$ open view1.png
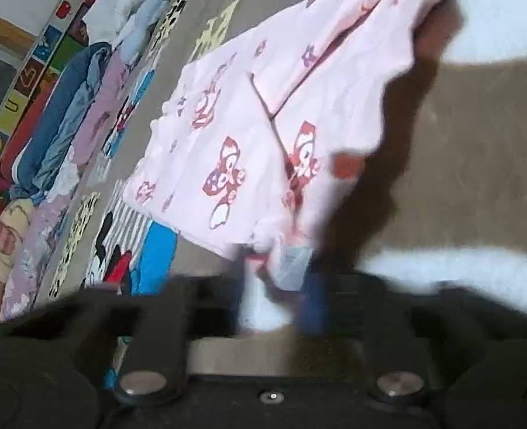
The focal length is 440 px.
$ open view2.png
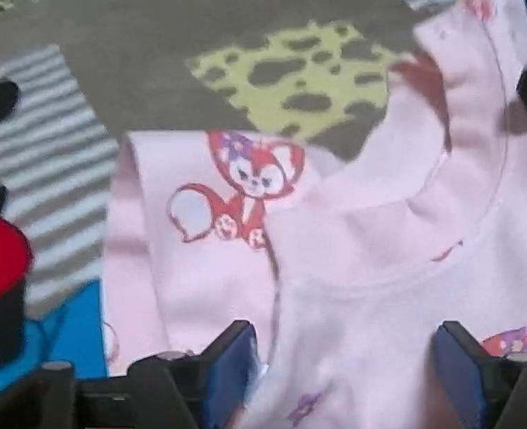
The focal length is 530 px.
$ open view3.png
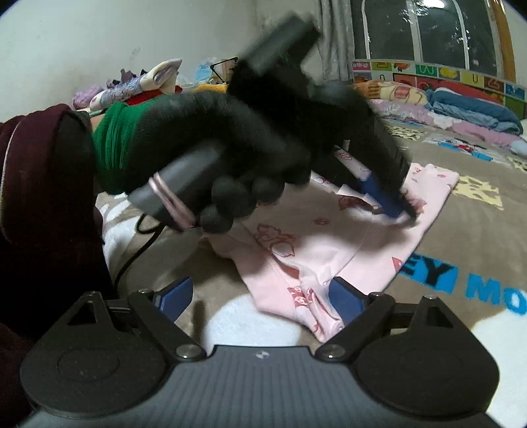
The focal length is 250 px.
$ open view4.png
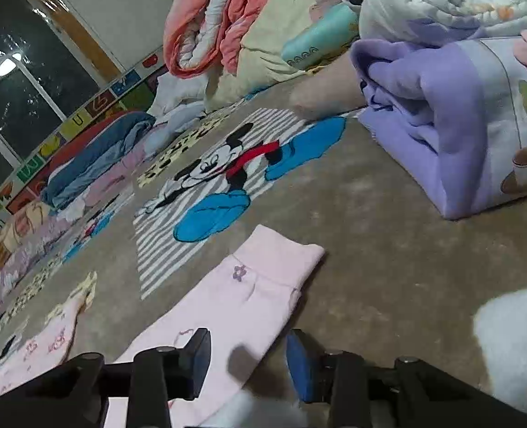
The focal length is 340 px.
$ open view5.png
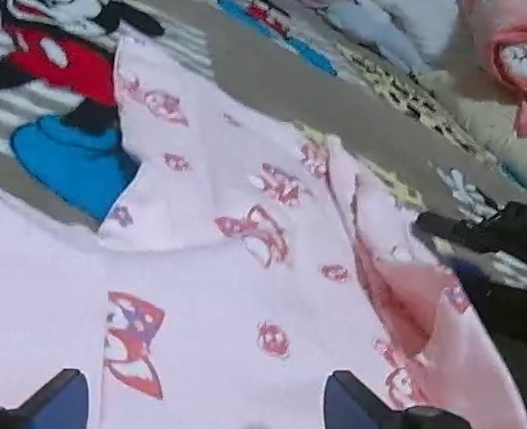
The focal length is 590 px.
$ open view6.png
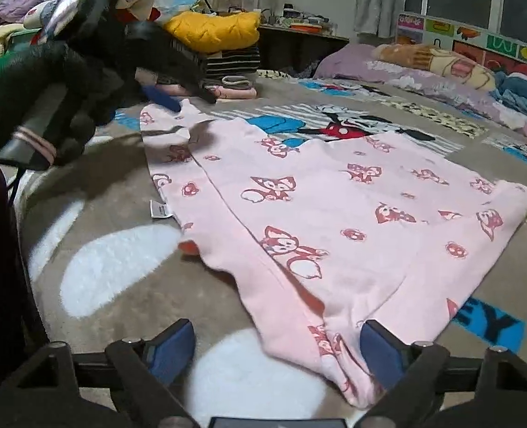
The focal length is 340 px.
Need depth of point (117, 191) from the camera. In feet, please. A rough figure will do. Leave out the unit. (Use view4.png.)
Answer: 3
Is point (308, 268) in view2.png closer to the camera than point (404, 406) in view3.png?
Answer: no
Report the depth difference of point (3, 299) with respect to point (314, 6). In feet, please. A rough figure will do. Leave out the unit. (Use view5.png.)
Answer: -4
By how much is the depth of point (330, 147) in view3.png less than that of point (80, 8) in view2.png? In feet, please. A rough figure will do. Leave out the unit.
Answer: 1
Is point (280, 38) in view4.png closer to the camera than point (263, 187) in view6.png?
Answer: no
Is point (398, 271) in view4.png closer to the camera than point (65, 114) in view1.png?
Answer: yes
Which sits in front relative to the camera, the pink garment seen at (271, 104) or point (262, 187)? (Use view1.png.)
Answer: point (262, 187)
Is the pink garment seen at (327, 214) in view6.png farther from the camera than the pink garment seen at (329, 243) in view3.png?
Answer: yes
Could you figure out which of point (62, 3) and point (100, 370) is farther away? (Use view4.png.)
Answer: point (62, 3)
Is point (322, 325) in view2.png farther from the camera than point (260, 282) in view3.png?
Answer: no
